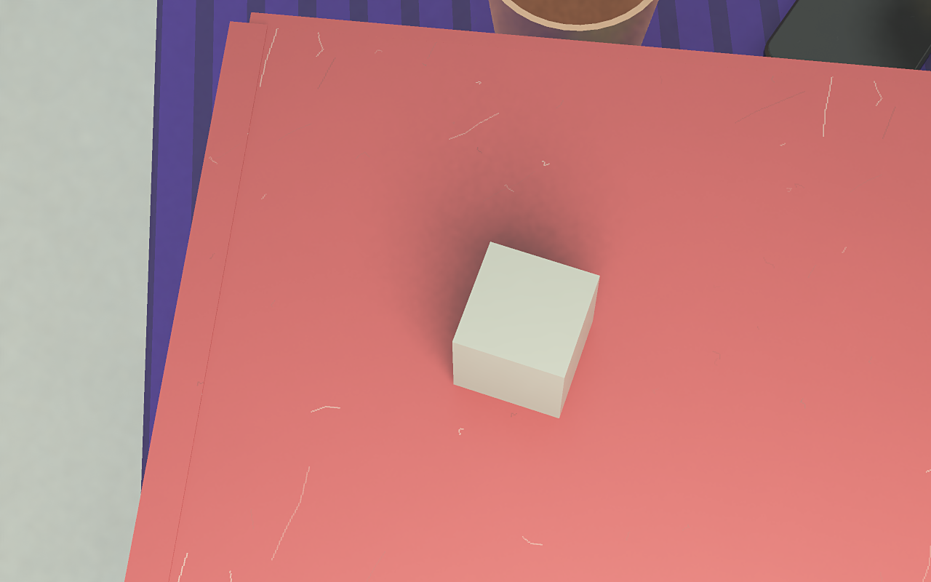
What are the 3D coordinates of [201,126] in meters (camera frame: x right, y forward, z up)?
(-0.130, 0.850, 0.081)

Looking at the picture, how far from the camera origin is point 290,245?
1.333 feet

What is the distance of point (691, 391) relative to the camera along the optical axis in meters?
0.391

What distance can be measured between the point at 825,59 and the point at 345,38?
0.475 m

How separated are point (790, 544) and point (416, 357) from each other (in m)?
0.093

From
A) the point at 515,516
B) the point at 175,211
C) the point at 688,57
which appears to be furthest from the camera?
the point at 175,211

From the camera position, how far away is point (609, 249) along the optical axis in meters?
0.406

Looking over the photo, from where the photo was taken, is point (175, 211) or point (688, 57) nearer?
point (688, 57)

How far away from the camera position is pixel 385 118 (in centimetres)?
42.0

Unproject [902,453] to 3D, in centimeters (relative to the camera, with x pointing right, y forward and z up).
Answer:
(9.7, 38.5, -3.6)

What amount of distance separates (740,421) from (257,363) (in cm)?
11.0

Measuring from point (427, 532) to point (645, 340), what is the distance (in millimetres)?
67

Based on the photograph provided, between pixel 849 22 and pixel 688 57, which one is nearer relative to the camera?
pixel 688 57

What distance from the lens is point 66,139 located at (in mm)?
1816

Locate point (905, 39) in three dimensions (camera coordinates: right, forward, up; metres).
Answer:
(0.218, 0.858, 0.124)

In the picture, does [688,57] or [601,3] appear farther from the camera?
[601,3]

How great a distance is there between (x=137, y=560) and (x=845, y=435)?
15.8 centimetres

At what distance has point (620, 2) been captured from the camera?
0.828 m

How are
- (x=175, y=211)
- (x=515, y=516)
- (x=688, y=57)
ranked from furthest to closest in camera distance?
1. (x=175, y=211)
2. (x=688, y=57)
3. (x=515, y=516)

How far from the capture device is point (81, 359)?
1714mm

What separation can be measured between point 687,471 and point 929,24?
21.27 inches

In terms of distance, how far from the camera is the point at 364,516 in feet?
1.245

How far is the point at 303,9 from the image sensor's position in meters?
0.877
